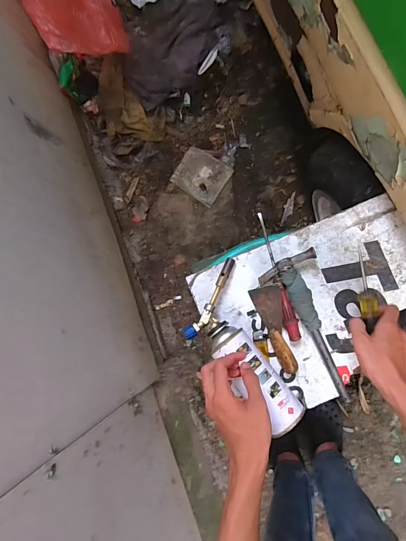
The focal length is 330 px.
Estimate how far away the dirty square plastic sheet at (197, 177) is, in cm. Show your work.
Opposite edges: (180, 161), (223, 189)
True size: about 16.7 cm
Size in pixels = sqrt((223 - 180)^2 + (189 - 161)^2) = 51 px
Distance = focal length * true size / size in pixels = 330 * 16.7 / 51 = 108.1 cm
